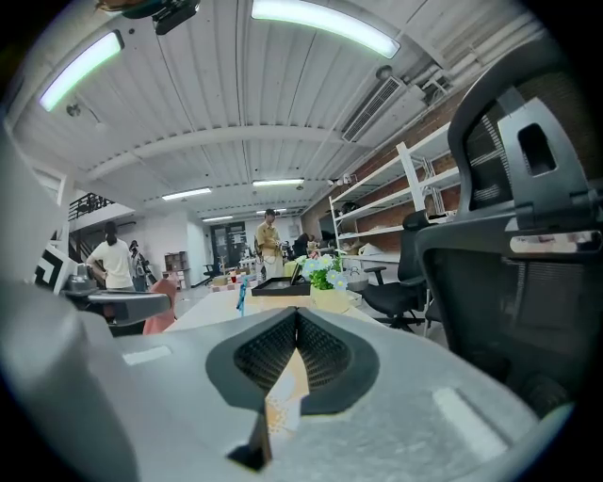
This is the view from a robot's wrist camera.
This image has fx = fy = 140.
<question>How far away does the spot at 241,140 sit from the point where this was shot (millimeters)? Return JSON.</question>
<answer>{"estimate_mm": 2072}</answer>
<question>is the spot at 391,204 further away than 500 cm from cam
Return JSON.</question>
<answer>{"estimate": false}</answer>
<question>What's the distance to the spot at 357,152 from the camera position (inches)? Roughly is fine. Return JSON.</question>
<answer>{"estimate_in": 108}</answer>
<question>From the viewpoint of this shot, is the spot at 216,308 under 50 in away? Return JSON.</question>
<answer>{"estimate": true}</answer>
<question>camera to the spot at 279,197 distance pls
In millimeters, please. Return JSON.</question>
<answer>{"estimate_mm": 5093}</answer>
